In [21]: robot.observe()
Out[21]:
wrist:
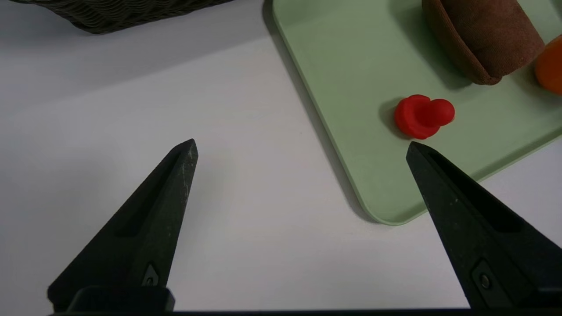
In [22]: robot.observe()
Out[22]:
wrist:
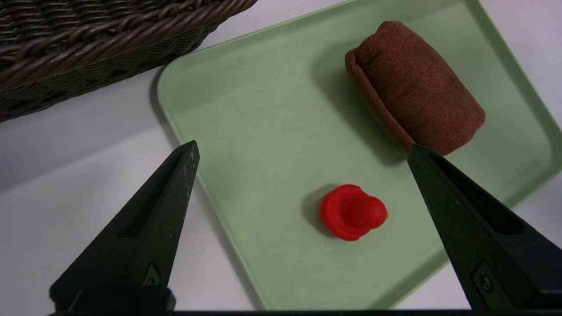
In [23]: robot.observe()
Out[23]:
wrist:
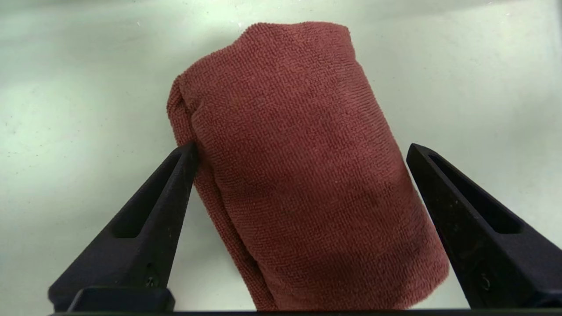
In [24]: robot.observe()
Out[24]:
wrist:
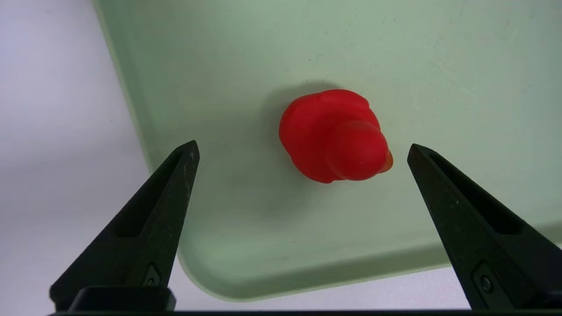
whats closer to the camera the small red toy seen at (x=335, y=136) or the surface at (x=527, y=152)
the small red toy seen at (x=335, y=136)
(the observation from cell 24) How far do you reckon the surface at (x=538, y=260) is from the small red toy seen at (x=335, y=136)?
roughly 3in
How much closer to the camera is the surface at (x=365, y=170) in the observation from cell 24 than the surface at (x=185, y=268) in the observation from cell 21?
5in
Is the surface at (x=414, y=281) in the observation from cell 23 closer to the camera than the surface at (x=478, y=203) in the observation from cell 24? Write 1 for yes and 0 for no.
0
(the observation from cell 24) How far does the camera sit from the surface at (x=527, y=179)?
roughly 6in
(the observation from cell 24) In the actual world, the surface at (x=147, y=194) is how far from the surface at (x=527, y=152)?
roughly 8in
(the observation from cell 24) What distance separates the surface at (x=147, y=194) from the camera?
roughly 3in
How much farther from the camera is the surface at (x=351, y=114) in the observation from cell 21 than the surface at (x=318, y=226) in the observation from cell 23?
7in
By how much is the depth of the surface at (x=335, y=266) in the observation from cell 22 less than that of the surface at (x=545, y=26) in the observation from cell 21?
5in
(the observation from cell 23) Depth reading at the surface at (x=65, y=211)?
roughly 6in
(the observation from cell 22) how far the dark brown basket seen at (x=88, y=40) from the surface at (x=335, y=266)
roughly 9in
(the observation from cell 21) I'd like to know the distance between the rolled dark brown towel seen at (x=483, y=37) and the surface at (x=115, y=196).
roughly 15in
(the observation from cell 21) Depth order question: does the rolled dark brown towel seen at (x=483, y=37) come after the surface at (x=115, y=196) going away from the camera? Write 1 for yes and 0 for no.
1
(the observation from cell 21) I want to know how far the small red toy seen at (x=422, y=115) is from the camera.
roughly 11in
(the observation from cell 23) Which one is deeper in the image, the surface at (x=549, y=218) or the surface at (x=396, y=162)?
the surface at (x=549, y=218)
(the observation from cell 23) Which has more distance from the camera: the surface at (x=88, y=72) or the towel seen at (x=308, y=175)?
the surface at (x=88, y=72)
